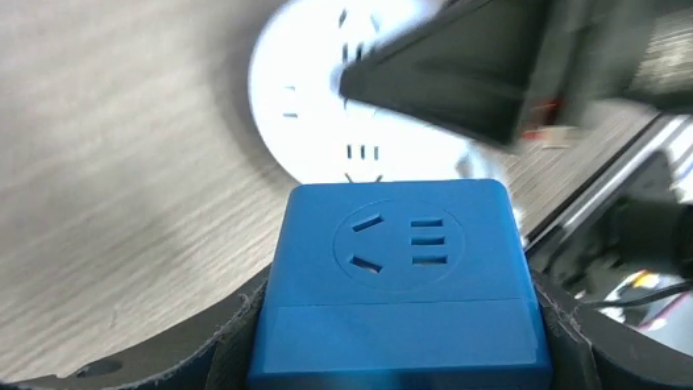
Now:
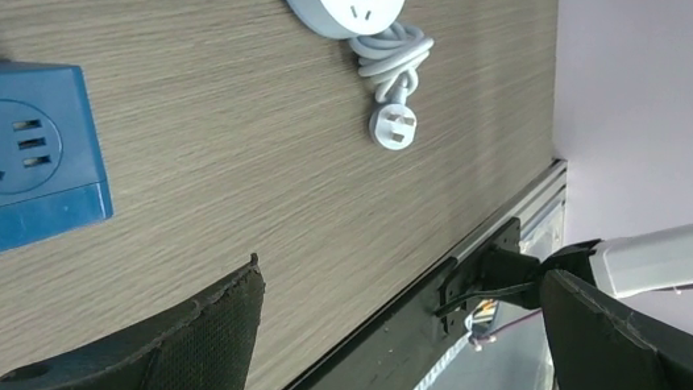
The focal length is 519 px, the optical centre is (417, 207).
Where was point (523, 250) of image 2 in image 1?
[687, 193]
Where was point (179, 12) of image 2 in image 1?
out of view
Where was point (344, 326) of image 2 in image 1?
hidden
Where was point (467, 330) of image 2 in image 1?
[610, 319]
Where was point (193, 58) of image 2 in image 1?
out of view
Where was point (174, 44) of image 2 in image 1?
out of view
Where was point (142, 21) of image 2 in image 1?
out of view
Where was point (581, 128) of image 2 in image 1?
out of view
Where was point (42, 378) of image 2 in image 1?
on the gripper
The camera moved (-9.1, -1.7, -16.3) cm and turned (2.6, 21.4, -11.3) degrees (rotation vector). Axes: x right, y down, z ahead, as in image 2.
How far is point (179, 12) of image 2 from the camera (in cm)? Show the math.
Match in image 1: out of view, so can't triangulate
Depth by eye ≈ 26.9 cm
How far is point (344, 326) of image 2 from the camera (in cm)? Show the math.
Match in image 1: hidden, so can't triangulate
Depth by eye ≈ 43.9 cm
